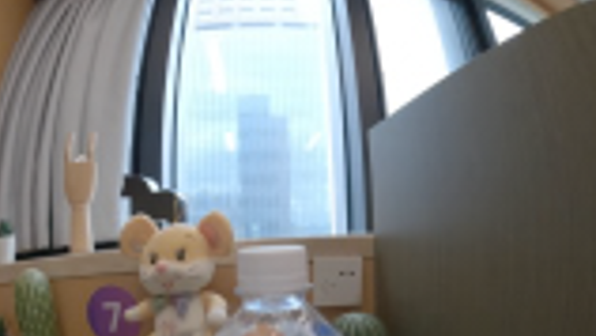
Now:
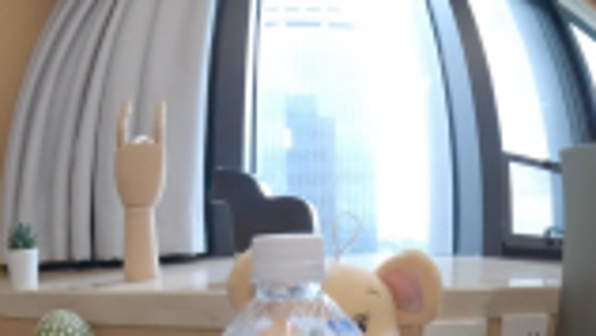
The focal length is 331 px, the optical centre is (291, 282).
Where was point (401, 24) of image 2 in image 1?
[307, 34]
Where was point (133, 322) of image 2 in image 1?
[73, 275]
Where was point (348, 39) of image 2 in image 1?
[257, 53]
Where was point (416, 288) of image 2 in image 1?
[218, 235]
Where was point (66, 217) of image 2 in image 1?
[31, 215]
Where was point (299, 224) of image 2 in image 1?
[170, 207]
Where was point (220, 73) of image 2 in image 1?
[146, 95]
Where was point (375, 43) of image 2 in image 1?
[280, 54]
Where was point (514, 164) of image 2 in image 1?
hidden
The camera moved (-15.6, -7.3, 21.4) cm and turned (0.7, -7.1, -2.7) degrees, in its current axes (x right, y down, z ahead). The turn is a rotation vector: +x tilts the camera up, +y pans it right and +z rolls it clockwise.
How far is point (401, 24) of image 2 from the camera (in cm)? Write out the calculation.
Same point in image 1: (307, 34)
Lens distortion: too large to triangulate
Depth ≈ 88.5 cm
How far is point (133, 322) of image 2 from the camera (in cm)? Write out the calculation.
Same point in image 1: (73, 275)
Lens distortion: too large to triangulate
Depth ≈ 36.3 cm
